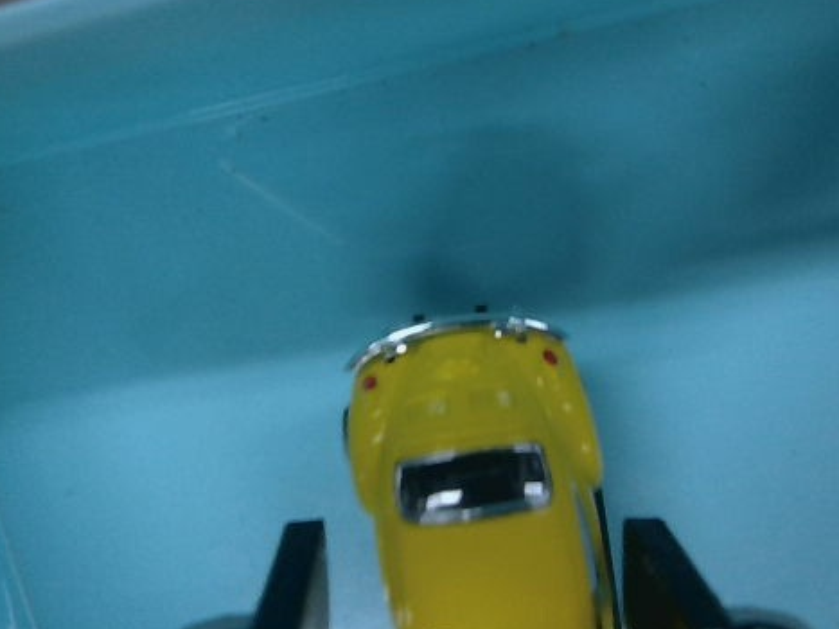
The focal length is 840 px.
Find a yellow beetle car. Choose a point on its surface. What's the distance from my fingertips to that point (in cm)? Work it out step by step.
Where the fingertips would meet: pixel (472, 563), depth ≈ 16.0 cm
Yellow beetle car: pixel (469, 432), depth ≈ 13.0 cm
Ahead = object depth − fingertip depth = 13.0 − 16.0 = -3.0 cm
Right of the fingertips ≈ -0.3 cm
Down from the fingertips ≈ -3.1 cm
Distance = √(ahead² + right² + down²) = √((-3.0)² + (-0.3)² + (-3.1)²) = 4.3 cm
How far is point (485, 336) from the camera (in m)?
0.147
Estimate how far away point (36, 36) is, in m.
0.093
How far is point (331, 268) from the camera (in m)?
0.194
